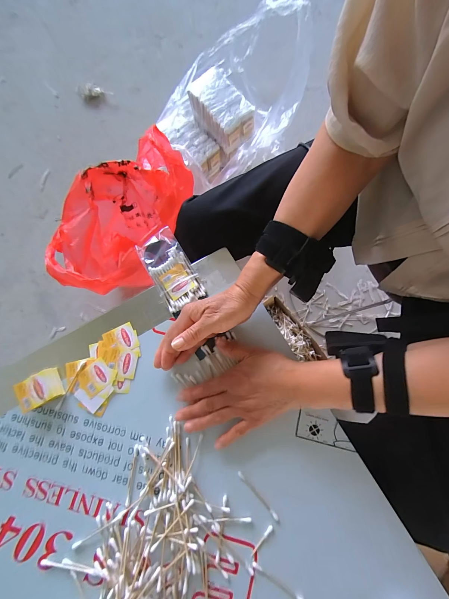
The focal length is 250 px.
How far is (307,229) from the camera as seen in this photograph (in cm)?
28.2

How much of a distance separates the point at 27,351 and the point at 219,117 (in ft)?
3.117

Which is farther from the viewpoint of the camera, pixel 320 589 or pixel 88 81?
pixel 88 81

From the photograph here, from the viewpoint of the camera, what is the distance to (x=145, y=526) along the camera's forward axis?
31.1cm

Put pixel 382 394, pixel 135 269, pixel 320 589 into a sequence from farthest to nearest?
1. pixel 135 269
2. pixel 320 589
3. pixel 382 394

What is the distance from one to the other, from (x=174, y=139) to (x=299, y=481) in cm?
90.4

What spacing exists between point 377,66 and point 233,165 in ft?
1.785

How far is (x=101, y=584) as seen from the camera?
0.298 m

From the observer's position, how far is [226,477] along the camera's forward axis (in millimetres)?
325

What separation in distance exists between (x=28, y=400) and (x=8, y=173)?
101.5 centimetres

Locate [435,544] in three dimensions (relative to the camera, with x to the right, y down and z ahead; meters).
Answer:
(0.256, 0.298, 0.299)

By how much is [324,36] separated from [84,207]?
1.180 m

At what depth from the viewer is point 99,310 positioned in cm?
83.8

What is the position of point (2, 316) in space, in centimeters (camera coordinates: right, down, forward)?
(-74.2, 5.7, 82.0)

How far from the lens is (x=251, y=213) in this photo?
1.175 ft

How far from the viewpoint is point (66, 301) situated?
834mm

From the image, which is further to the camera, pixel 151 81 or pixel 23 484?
pixel 151 81

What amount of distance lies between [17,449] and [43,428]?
4.0 cm

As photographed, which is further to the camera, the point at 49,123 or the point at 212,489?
the point at 49,123

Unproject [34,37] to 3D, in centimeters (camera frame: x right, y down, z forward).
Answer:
(-80.2, -110.2, 103.5)

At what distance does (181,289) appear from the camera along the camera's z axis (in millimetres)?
367

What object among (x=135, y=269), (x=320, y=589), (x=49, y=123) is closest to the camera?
(x=320, y=589)

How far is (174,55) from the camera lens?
1.076 meters
